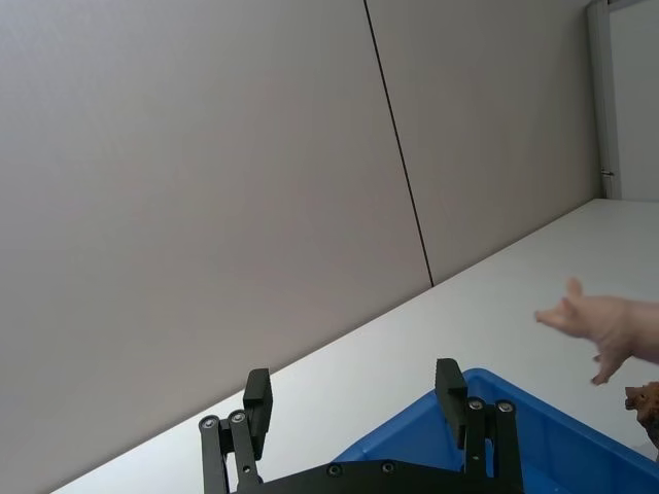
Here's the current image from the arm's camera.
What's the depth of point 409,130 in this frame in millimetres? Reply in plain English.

Close to 583mm.

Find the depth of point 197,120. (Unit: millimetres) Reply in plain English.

I'd say 462mm.

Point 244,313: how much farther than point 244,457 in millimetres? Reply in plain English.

Point 244,313 is 365mm farther back.

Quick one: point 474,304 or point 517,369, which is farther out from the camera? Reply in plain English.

point 474,304

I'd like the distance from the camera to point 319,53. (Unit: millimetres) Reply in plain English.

The depth is 511mm.

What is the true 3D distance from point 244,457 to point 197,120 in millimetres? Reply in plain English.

Best guess: 406mm.

